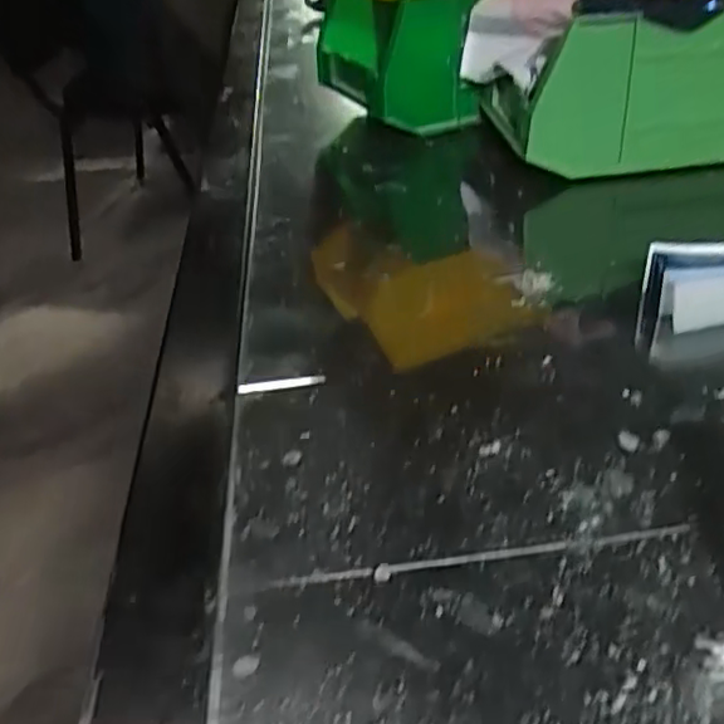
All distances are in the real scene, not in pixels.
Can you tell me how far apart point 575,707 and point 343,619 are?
6.4 centimetres

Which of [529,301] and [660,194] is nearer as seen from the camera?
[529,301]

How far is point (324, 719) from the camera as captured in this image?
0.617ft

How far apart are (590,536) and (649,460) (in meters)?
0.04

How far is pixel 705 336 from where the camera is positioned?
0.996ft

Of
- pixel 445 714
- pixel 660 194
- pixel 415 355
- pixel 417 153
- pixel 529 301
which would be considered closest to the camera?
pixel 445 714

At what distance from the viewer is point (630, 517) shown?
0.23 meters

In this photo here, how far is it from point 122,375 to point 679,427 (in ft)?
4.51

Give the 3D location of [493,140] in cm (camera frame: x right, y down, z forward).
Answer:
(8.4, -14.2, 47.6)

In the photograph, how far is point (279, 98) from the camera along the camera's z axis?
23.42 inches

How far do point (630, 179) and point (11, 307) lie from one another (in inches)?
78.52

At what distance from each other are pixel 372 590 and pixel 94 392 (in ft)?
4.42

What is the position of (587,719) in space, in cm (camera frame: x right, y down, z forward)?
(5.4, 8.5, 18.0)

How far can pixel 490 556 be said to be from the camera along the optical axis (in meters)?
0.22

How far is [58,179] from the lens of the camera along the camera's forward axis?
7.535 feet

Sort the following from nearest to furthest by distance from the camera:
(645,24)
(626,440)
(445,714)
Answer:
(445,714)
(626,440)
(645,24)

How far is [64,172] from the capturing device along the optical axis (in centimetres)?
223.5

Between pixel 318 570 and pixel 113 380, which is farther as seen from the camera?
pixel 113 380

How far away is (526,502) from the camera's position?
0.765ft

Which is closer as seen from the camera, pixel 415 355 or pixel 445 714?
pixel 445 714

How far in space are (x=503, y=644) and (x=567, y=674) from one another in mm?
17

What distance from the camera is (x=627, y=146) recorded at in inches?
16.01

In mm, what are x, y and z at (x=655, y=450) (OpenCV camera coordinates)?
(97, 29, 247)
